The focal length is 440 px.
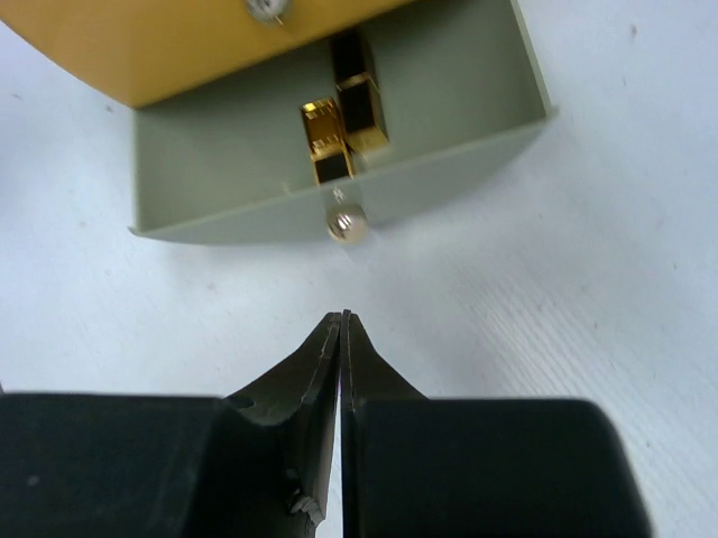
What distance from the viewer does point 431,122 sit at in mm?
277

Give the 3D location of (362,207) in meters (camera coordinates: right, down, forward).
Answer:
(0.002, -0.038, 0.246)

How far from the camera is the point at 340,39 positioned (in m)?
0.285

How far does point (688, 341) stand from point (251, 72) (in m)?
0.325

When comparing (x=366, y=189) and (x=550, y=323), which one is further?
(x=550, y=323)

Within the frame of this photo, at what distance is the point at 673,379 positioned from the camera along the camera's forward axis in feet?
0.759

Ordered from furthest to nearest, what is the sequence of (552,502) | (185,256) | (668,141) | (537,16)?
(185,256) > (537,16) > (668,141) > (552,502)

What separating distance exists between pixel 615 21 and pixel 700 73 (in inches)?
2.29

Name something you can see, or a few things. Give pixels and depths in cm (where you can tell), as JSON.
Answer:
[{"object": "open grey-green drawer", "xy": [214, 202]}, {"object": "round brass knob", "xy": [349, 224], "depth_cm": 24.1}]

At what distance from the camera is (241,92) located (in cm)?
31.5

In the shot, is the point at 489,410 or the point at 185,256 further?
the point at 185,256

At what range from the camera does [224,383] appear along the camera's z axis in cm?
30.2

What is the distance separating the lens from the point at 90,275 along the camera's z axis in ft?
1.142

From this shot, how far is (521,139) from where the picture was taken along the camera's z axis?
0.677 feet

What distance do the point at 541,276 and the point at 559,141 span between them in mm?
84

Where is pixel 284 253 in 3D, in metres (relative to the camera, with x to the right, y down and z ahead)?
(-0.052, -0.015, 0.304)

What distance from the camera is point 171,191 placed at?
26.0 centimetres

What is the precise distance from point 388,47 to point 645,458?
0.289 m
